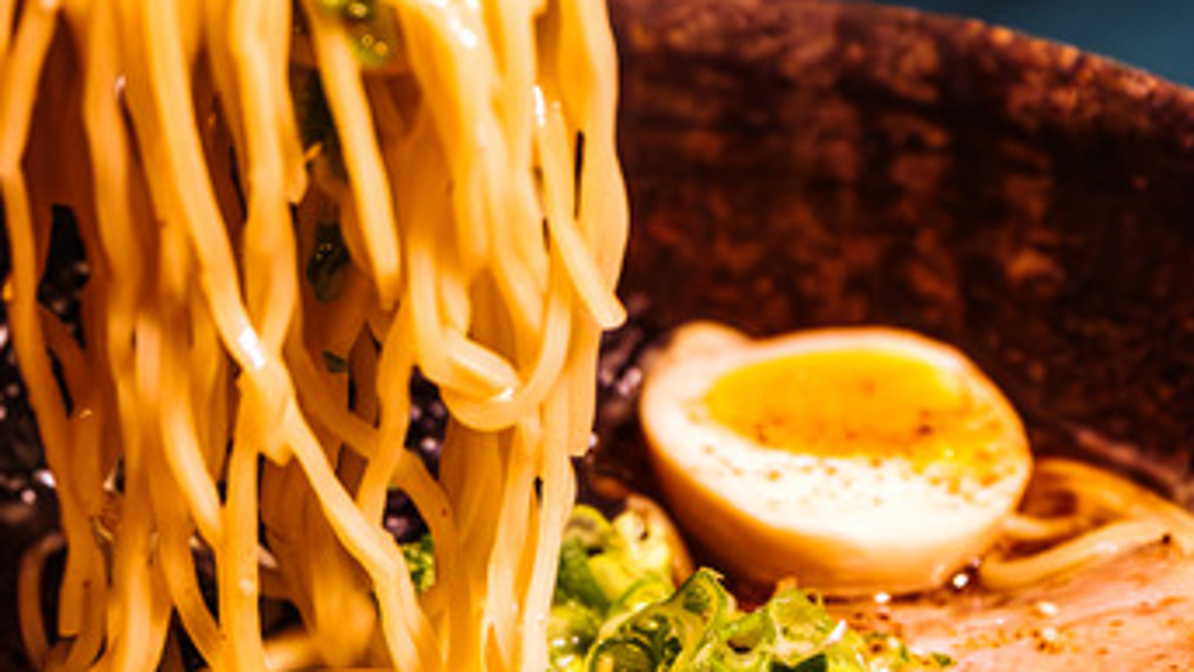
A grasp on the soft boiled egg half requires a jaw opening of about 4 centimeters.
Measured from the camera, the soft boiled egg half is 39 centimeters away.
